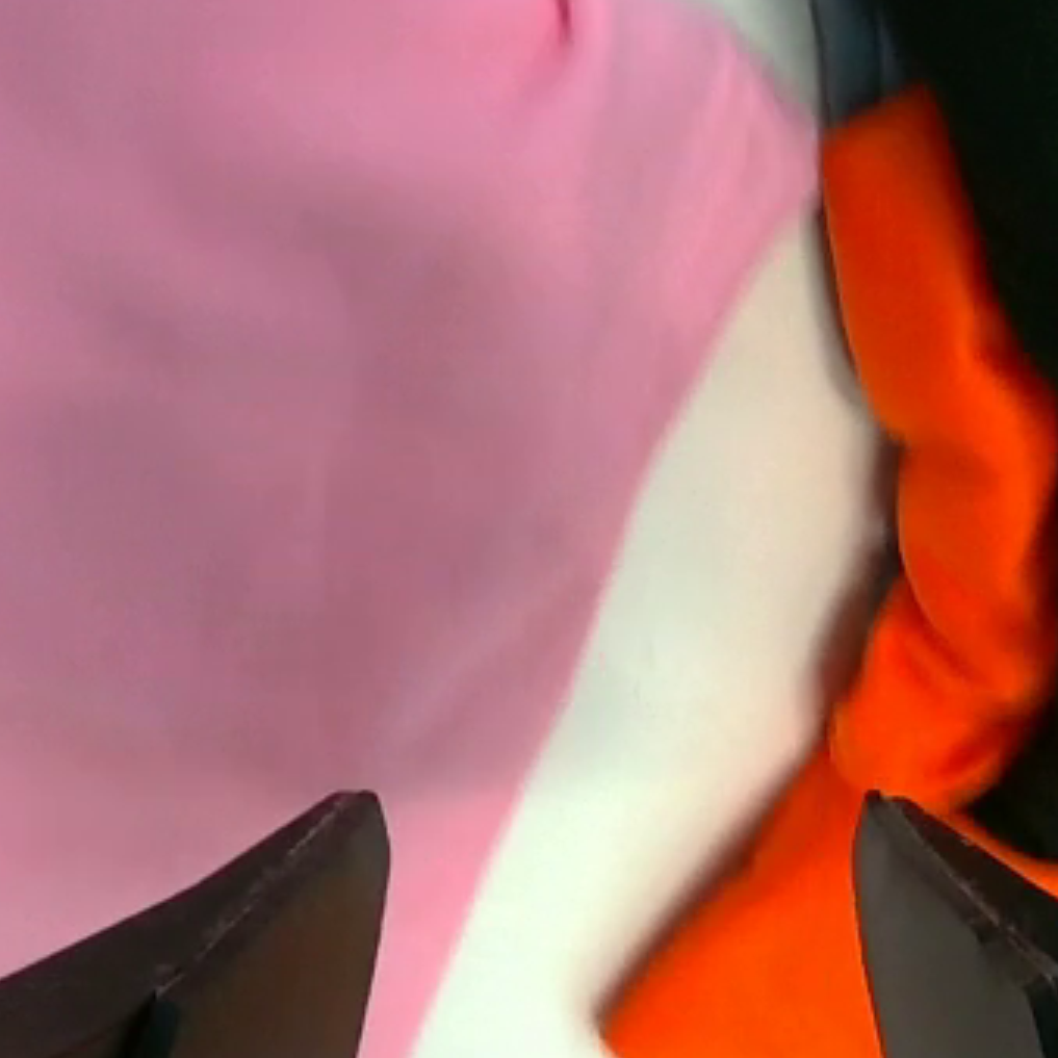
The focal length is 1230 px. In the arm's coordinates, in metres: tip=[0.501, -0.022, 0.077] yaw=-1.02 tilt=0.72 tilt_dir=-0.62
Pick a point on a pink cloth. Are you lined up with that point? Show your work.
Pink cloth: at (170, 310)
Going straight down, the gripper lands at: (349, 595)
Offset right in the picture ≈ -0.017 m
Offset up in the picture ≈ 0.049 m
Picture right, in the arm's axes = (cos(yaw), sin(yaw)) = (cos(-1.02), sin(-1.02)) = (0.523, -0.852)
Picture up, in the arm's axes = (-sin(yaw), cos(yaw)) = (0.852, 0.523)
Move = offset right * picture right + offset up * picture up = -0.017 * (0.523, -0.852) + 0.049 * (0.852, 0.523) = (0.033, 0.040) m
New position = tip + move = (0.501, -0.022) + (0.033, 0.040) = (0.534, 0.018) m
Distance to move = sqrt(0.033^2 + 0.040^2) = 0.052 m
Lined up (within 0.02 m)? 0.052 >= 0.02, so no
